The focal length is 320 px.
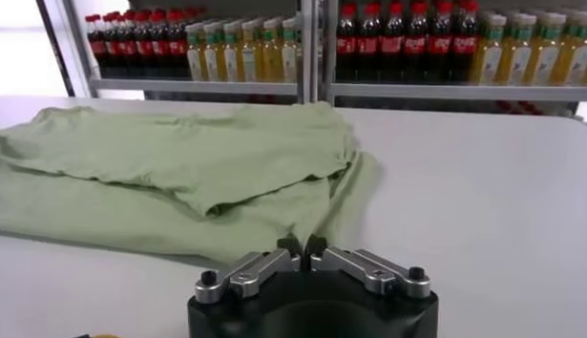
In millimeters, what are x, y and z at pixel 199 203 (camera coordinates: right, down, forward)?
(-92, 34, 312)

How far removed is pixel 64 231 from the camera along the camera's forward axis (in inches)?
11.28

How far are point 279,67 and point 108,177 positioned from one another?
84.1 cm

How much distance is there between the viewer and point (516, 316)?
193 millimetres

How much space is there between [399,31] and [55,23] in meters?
2.09

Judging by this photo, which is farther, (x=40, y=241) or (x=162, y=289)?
(x=40, y=241)

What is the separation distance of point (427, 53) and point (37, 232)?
1.03 meters

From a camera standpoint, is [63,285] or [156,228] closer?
[63,285]

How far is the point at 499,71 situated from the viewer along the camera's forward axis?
951mm

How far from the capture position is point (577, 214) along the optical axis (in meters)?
0.28

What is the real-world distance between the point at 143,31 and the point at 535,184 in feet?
4.23

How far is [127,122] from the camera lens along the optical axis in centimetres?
52.9

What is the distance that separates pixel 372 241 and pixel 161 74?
3.976 feet

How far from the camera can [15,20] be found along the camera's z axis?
204.5cm

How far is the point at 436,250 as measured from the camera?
247 mm

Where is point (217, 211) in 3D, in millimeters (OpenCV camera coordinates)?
(-74, 41, 307)

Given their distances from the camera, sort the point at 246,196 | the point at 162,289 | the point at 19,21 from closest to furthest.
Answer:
the point at 162,289 → the point at 246,196 → the point at 19,21

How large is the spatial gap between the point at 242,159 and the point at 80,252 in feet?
0.63

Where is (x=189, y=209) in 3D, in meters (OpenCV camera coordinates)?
(-0.104, 0.040, 0.315)

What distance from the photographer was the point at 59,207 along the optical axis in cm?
32.6

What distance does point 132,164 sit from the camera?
39.8 centimetres

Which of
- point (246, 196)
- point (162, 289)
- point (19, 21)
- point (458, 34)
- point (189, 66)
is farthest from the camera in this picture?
point (19, 21)

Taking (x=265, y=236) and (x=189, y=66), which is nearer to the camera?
(x=265, y=236)
